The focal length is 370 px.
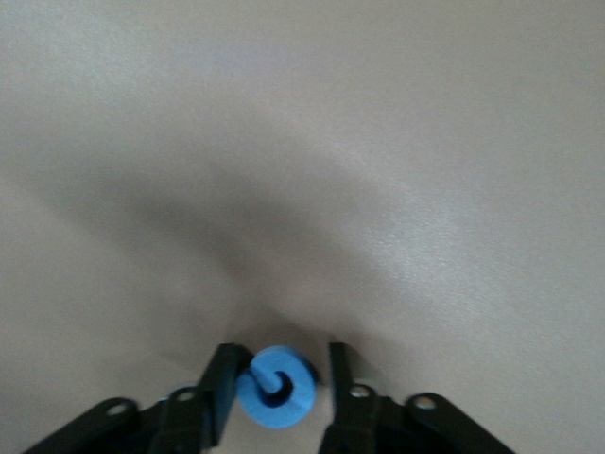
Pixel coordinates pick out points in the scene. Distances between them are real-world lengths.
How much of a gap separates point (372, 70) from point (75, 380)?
0.585ft

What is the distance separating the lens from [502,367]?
0.147 metres

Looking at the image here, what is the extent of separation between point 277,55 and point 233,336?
11.5cm

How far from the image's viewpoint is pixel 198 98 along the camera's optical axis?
14.8 cm

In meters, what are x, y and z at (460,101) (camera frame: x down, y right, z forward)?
(-0.050, 0.062, 0.144)

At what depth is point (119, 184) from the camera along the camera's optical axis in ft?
0.493

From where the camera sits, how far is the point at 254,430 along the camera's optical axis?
15.1 centimetres

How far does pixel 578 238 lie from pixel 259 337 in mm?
134

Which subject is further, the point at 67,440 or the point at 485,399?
the point at 485,399

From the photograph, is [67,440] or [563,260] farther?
[563,260]

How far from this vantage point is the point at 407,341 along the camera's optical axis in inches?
5.82

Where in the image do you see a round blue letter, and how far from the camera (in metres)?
[276,386], 0.145 metres

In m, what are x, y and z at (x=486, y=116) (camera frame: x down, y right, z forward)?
(-0.044, 0.072, 0.144)

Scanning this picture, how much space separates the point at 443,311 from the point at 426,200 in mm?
45

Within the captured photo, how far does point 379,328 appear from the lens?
0.486 ft

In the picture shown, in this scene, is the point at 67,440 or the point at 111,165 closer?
the point at 67,440

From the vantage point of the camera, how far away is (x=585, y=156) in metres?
0.143

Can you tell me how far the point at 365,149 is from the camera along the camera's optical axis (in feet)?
0.479
